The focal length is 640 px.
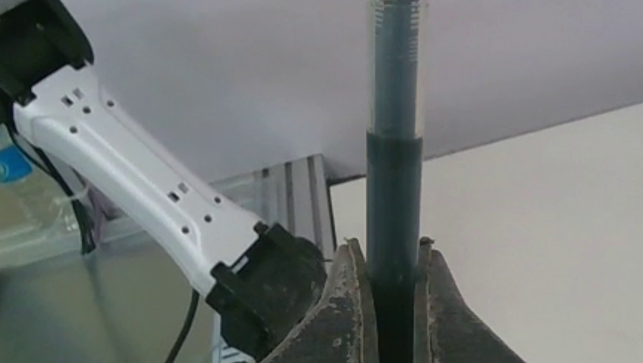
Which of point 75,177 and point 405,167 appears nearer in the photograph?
point 405,167

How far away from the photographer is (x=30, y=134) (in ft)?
1.617

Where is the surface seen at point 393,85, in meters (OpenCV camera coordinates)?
(0.012, -0.015, 0.102)

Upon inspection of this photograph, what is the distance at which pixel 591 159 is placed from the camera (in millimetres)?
689

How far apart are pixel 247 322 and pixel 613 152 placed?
0.455 meters

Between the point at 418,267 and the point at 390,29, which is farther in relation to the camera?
the point at 418,267

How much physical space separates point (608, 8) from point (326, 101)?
355 millimetres

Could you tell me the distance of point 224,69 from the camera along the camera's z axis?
756 mm

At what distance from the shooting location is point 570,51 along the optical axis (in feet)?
2.492

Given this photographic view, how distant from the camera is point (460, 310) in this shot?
0.333 feet

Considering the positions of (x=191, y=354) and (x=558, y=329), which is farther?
(x=191, y=354)

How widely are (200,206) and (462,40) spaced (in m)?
0.400

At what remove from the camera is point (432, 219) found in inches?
27.14

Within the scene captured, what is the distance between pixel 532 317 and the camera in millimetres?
555

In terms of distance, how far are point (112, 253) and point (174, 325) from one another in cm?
16.1

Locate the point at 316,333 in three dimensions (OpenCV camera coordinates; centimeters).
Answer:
(0.0, 2.2, 9.4)

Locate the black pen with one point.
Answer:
(396, 52)

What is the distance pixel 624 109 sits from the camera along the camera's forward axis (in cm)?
74.2
